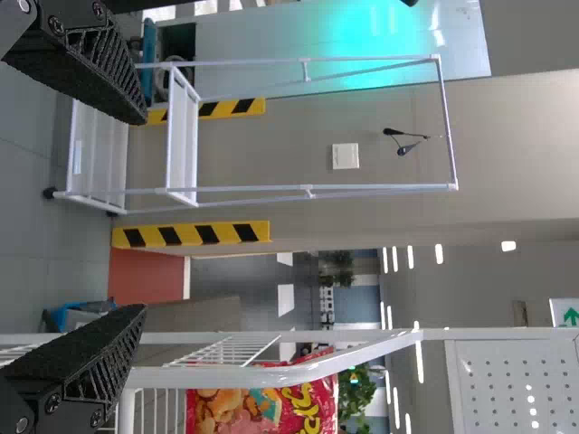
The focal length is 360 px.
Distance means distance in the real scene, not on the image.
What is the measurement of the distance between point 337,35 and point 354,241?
3.357ft

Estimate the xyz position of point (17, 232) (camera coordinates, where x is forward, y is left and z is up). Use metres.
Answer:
(1.200, 0.925, -0.065)

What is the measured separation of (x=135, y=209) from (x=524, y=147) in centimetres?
174.8

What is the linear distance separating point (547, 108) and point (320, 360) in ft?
5.499

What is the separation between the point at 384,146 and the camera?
5.150 ft

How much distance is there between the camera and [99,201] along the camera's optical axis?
149.4 cm

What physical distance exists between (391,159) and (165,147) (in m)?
1.050

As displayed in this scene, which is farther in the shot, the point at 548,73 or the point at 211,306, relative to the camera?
the point at 548,73

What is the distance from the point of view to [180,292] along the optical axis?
7.391 ft

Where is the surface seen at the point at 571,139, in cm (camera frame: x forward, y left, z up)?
(145.2, -116.5, 30.6)

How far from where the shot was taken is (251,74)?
1.754m

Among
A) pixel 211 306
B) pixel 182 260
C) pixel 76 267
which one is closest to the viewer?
pixel 211 306

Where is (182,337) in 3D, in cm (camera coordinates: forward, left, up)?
(55.0, 16.5, -19.3)

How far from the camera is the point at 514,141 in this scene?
149.3cm

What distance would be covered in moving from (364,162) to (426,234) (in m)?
0.472

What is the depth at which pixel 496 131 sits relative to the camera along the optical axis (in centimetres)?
151.4

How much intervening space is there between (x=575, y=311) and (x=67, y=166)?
2.755 m

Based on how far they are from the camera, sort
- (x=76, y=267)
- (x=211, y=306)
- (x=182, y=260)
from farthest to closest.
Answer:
1. (x=182, y=260)
2. (x=76, y=267)
3. (x=211, y=306)

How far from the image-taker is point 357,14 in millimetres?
1736

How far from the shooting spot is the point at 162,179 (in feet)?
5.489

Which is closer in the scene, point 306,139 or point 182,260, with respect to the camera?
point 306,139

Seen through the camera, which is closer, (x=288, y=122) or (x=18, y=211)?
(x=18, y=211)

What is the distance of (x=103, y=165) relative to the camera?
5.007 ft
